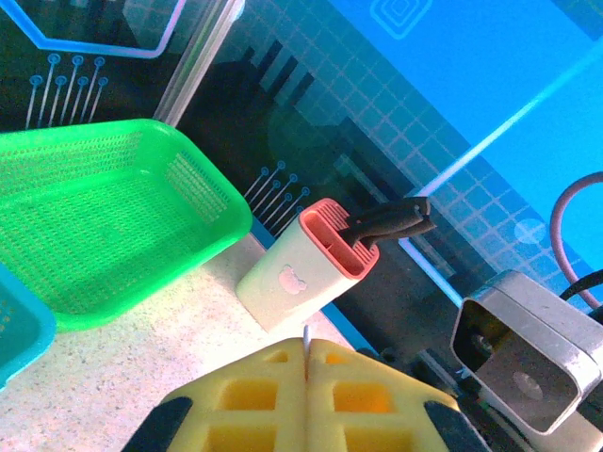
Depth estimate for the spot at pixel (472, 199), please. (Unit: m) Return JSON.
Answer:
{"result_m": 0.600}
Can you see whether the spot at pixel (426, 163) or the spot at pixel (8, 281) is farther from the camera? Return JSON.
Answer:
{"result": "spot at pixel (426, 163)"}
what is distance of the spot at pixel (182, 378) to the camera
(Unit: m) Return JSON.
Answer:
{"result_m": 0.485}
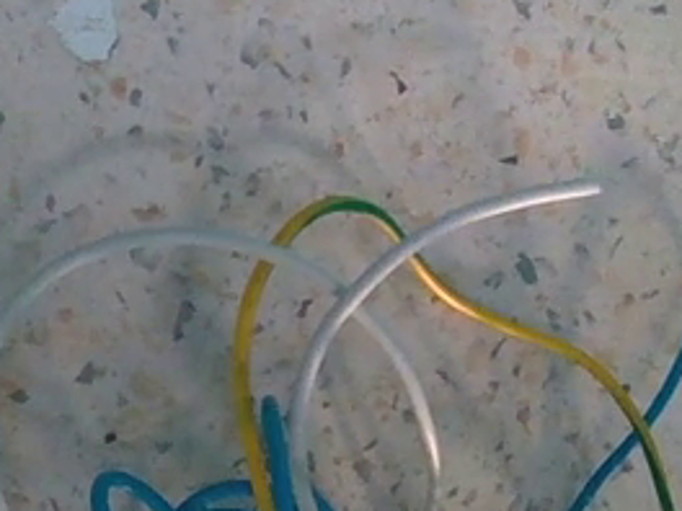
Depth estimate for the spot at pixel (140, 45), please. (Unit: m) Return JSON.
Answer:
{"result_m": 0.118}
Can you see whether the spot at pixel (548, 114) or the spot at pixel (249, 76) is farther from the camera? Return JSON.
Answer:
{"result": "spot at pixel (548, 114)"}
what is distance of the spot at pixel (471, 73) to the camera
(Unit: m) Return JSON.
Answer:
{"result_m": 0.144}
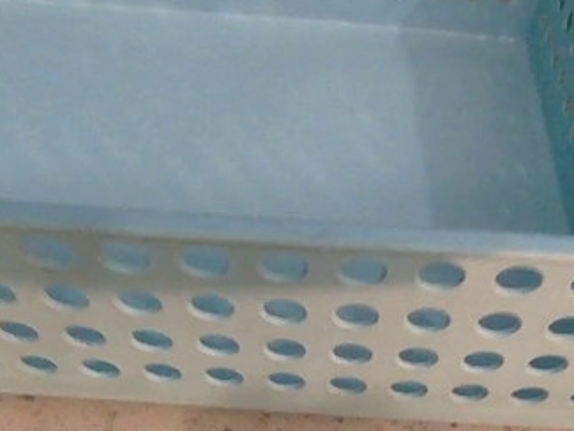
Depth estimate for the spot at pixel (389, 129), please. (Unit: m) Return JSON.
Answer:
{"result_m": 0.257}
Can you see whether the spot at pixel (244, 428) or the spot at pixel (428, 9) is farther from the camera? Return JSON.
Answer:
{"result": "spot at pixel (428, 9)"}
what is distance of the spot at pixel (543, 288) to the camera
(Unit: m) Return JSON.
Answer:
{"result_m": 0.128}
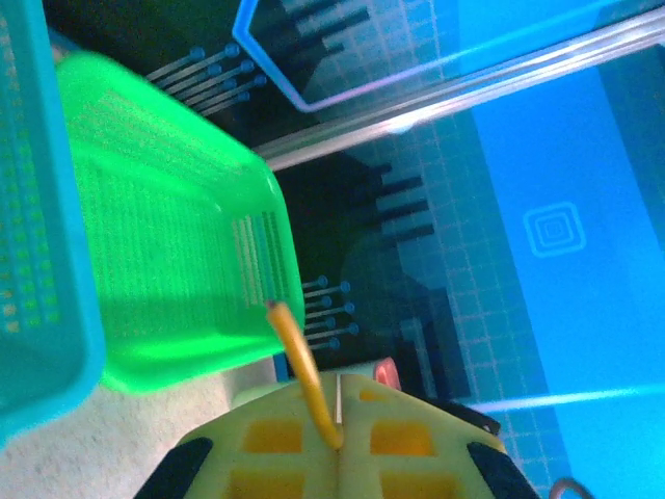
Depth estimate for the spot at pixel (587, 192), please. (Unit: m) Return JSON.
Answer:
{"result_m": 0.602}
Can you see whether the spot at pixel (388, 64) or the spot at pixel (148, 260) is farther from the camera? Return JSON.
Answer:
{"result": "spot at pixel (388, 64)"}
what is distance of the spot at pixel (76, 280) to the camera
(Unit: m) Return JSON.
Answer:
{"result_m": 0.241}
